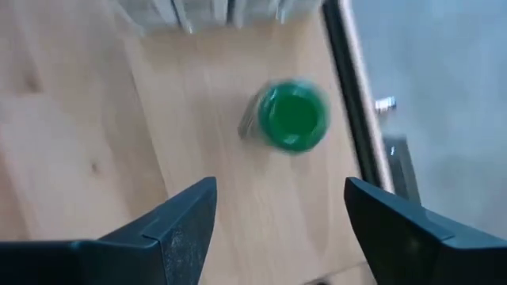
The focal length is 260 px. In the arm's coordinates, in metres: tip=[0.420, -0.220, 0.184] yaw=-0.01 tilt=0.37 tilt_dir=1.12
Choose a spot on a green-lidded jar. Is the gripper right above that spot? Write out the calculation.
Green-lidded jar: pixel (286, 117)
Where the gripper would land: (244, 158)
Gap right in the image: about 0.013 m
Gap up in the image: about 0.033 m
Image right, in the arm's axes = (cos(yaw), sin(yaw)) = (cos(-0.01), sin(-0.01)) = (1.000, -0.010)
Image up, in the arm's axes = (-sin(yaw), cos(yaw)) = (0.010, 1.000)
Move = gap right * image right + gap up * image up = 0.013 * (1.000, -0.010) + 0.033 * (0.010, 1.000) = (0.013, 0.033) m
Target = tip + move = (0.420, -0.220) + (0.013, 0.033) = (0.433, -0.187) m
Distance to move = sqrt(0.013^2 + 0.033^2) = 0.035 m
Lined up (within 0.02 m)? 0.035 >= 0.02, so no
